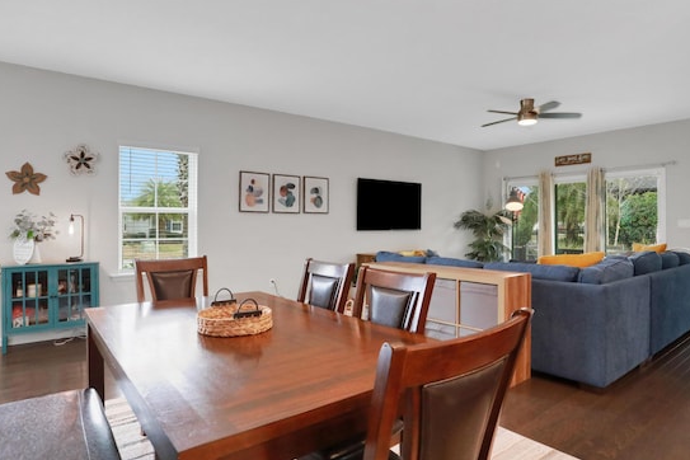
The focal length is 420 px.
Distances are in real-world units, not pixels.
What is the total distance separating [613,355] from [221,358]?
286 cm

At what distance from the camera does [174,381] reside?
1.06m

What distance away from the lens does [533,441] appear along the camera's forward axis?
2242mm

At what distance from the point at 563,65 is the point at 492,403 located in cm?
390

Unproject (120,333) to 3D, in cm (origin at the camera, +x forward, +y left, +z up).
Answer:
(152, 81, -37)

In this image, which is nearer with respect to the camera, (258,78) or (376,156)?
(258,78)

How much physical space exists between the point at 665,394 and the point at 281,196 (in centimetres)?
438

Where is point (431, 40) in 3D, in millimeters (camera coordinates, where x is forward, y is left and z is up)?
(3386, -713, 1564)

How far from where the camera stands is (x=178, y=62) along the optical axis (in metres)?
3.85

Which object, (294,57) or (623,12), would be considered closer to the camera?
(623,12)

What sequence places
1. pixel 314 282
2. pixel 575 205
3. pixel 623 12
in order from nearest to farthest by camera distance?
1. pixel 314 282
2. pixel 623 12
3. pixel 575 205

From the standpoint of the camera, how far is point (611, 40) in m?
3.32

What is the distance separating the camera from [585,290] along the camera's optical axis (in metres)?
2.89

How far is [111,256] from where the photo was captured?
14.4ft

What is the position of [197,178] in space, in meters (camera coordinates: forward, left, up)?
(4.87, 1.72, 0.60)

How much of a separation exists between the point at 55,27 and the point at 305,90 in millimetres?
2316

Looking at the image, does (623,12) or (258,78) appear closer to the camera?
(623,12)

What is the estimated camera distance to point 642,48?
3483 millimetres

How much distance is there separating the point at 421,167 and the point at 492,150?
2.00 meters

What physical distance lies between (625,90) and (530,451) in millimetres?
4232

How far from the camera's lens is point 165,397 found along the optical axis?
97 cm

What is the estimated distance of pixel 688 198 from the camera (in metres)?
5.90

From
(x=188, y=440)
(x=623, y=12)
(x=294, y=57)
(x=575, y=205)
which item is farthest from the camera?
(x=575, y=205)
